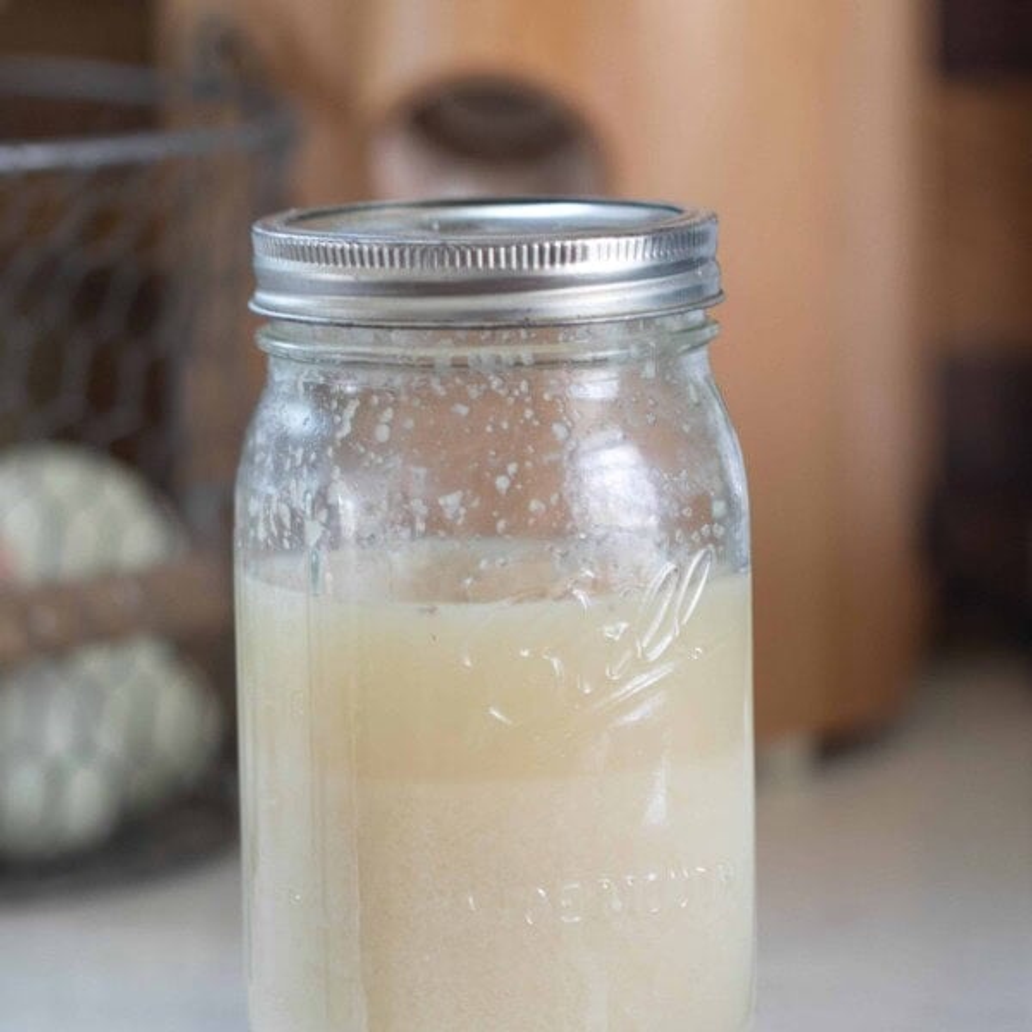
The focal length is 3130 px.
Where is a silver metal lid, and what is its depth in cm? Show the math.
Position in the image: (485, 264)
Edges: (255, 267), (712, 257)
Size in pixels = sqrt((712 - 255)^2 + (267 - 257)^2) = 457 px
True size ≈ 8.9 cm
Depth = focal length * true size / size in pixels = 3130 * 8.9 / 457 = 61.0 cm
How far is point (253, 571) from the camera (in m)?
0.648
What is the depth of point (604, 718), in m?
0.622
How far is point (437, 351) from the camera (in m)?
0.617
